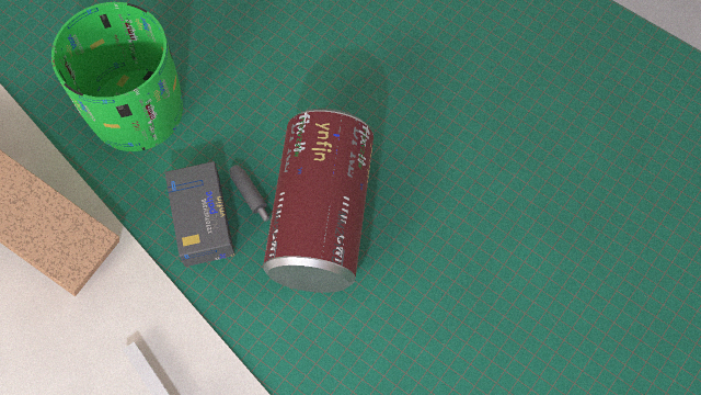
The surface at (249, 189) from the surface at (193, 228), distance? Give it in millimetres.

55

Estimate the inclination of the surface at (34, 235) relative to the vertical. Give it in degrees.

72

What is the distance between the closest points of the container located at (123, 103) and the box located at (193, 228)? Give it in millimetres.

35

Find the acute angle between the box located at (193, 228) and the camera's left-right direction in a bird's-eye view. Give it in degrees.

77

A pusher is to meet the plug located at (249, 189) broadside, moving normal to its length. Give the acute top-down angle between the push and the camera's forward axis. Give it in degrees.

57

